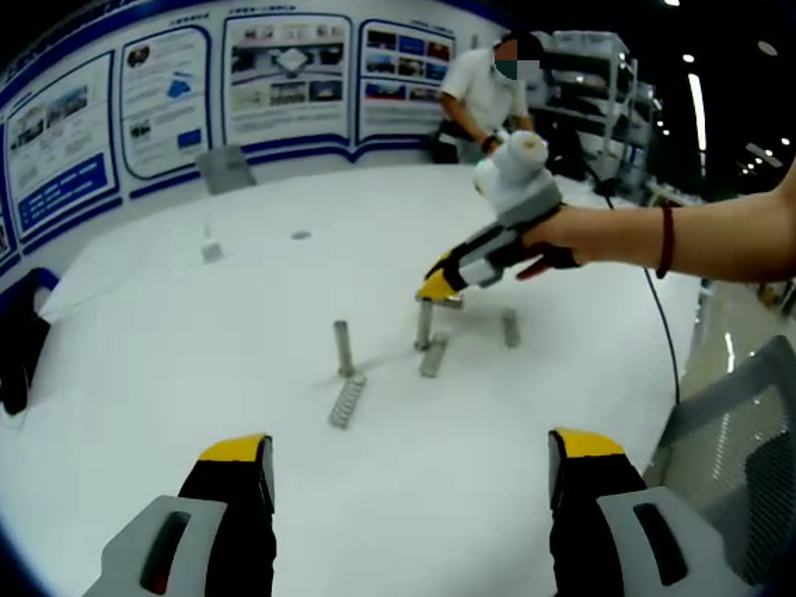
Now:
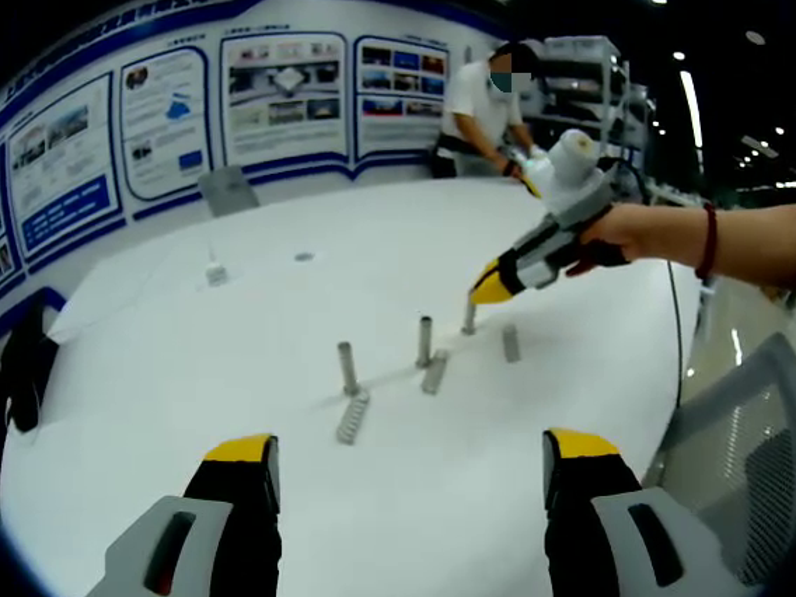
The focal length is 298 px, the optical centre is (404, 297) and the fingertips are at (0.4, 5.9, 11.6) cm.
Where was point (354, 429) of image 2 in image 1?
[349, 412]
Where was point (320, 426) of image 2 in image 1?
[314, 409]
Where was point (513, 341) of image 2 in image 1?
[513, 327]
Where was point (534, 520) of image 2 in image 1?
[534, 512]
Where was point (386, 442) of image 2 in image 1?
[382, 426]
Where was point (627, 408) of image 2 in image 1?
[625, 402]
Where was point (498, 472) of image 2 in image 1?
[496, 462]
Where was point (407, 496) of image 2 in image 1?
[404, 485]
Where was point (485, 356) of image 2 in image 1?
[484, 341]
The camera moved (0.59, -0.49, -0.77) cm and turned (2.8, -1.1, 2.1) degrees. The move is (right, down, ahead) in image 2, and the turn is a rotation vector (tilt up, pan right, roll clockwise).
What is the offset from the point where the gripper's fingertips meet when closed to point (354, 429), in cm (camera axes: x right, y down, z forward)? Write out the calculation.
Match in image 1: (349, 412)
Lens distortion: small
Without the rotation = (349, 412) rotated by (-2.8, 1.1, -2.1) degrees = (358, 431)
Disparity in x = 358 - 354 = 4 px, too small to triangulate
Depth ≈ 23.3 cm
Right of the camera ≈ -4.3 cm
Down from the camera ≈ 11.2 cm
From the fingertips = (right, down, depth) - fingertips = (-4.3, 11.2, 23.3) - (0.4, 5.9, 11.6) = (-4.7, 5.3, 11.7) cm
Is that point where the fingertips would close? no
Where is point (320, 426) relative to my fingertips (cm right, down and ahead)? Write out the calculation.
Match in image 1: (314, 409)
Lens distortion: small
Without the rotation = (314, 409) rotated by (-2.8, 1.1, -2.1) degrees = (323, 428)
Disparity in x = 323 - 320 = 3 px, too small to triangulate
Depth ≈ 23.8 cm
Right of the camera ≈ -7.5 cm
Down from the camera ≈ 11.5 cm
From the fingertips = (right, down, depth) - fingertips = (-7.5, 11.5, 23.8) - (0.4, 5.9, 11.6) = (-7.9, 5.6, 12.2) cm
Is that point where the fingertips would close? no
